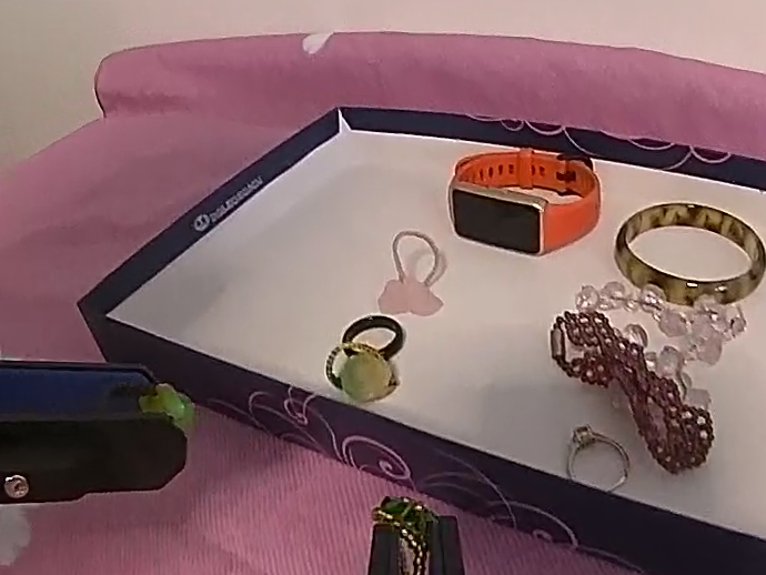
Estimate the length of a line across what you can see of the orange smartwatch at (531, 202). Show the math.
True span: about 6.2 cm
Endpoints: (449, 202), (600, 202)
Span in pixels = 600 - 449 = 151 px
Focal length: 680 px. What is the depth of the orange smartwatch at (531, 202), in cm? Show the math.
Distance = focal length * true span / span in pixels = 680 * 6.2 / 151 = 27.9 cm
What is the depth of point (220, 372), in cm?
21.2
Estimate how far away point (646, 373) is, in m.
0.201
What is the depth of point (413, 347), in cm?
24.3
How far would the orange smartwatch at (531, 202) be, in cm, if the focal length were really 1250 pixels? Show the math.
Distance = focal length * true span / span in pixels = 1250 * 6.2 / 151 = 51.3 cm
